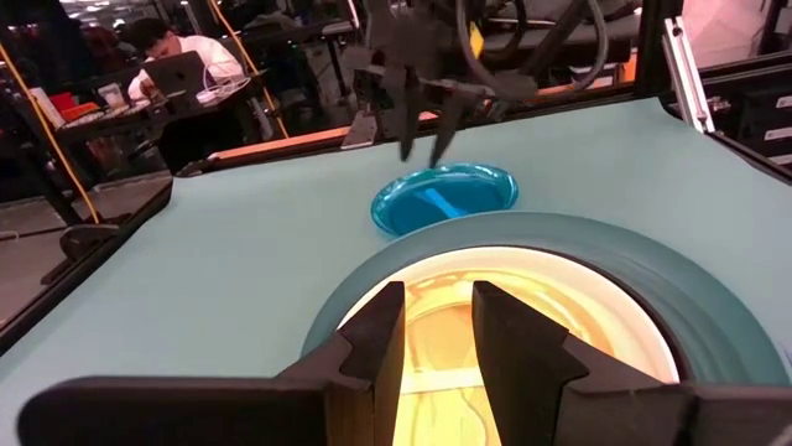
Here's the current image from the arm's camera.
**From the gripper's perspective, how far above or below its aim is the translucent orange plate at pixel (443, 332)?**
9.1cm down

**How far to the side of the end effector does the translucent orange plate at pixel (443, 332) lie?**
1.7cm to the right

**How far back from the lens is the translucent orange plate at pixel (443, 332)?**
roughly 24.9cm

